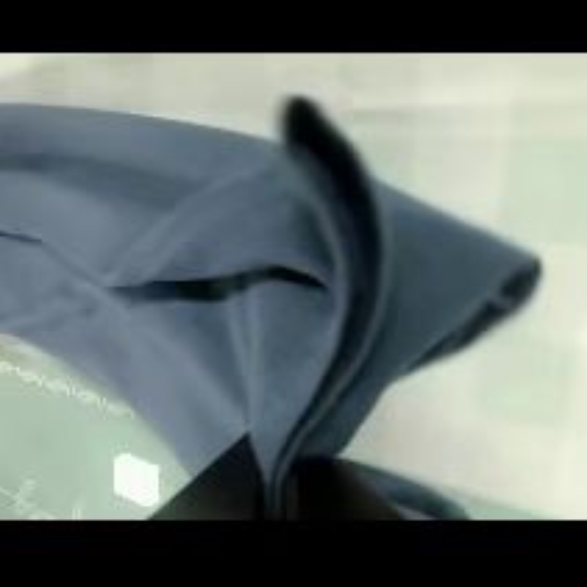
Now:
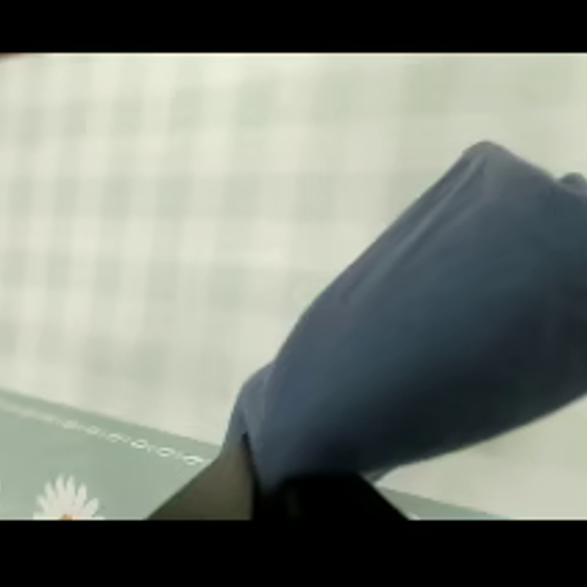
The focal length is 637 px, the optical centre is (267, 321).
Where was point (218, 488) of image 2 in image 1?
on the gripper
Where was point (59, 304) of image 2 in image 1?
out of view
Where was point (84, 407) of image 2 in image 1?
out of view
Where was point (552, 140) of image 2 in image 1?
out of view
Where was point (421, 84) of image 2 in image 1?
out of view
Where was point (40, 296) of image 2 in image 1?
out of view
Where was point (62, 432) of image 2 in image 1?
out of view
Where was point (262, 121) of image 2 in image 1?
out of view
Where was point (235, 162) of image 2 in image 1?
out of view
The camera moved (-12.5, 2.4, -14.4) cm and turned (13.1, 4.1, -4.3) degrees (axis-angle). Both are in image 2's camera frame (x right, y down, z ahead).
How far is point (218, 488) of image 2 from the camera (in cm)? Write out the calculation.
In image 1: it moves with the camera, so can't triangulate
Estimated depth ≈ 14.5 cm
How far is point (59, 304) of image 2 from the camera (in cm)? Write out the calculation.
In image 1: out of view, so can't triangulate
Estimated depth ≈ 69.7 cm
